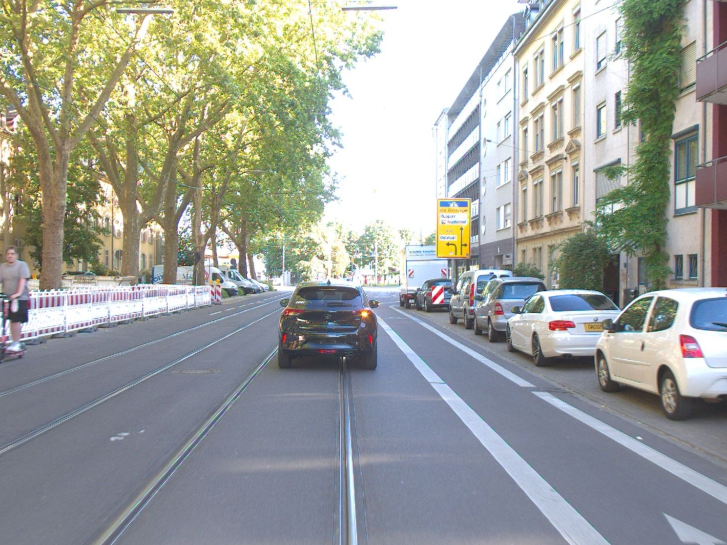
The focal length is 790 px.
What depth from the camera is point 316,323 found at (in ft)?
41.4

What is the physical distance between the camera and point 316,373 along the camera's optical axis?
12375 mm

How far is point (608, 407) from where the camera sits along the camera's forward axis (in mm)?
10238

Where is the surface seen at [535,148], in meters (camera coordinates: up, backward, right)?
(6.58, -43.91, 9.59)

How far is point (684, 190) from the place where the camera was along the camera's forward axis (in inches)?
969

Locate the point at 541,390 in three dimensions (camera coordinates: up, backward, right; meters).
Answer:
(-1.65, -11.54, 2.61)

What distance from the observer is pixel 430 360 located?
49.7 feet

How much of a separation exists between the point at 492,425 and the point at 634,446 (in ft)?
4.66

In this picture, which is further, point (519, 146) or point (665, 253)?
point (519, 146)

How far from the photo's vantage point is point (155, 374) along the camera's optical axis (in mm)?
12191

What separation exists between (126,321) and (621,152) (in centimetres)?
1908

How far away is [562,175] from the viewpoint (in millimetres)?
37981

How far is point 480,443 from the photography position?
7.40 m

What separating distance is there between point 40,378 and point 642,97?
2102 cm

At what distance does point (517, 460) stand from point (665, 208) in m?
21.3

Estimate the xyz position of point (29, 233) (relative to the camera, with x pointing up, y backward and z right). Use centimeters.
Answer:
(263, -5651, -2396)

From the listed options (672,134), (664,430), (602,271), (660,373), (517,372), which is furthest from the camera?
(602,271)

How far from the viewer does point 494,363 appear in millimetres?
14985

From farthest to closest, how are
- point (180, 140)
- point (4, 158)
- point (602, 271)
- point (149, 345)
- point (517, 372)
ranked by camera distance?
point (4, 158) → point (180, 140) → point (602, 271) → point (149, 345) → point (517, 372)

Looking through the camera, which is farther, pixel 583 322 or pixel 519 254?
pixel 519 254

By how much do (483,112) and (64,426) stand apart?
5424 cm

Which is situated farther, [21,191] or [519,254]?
[21,191]

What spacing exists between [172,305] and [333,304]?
868 inches
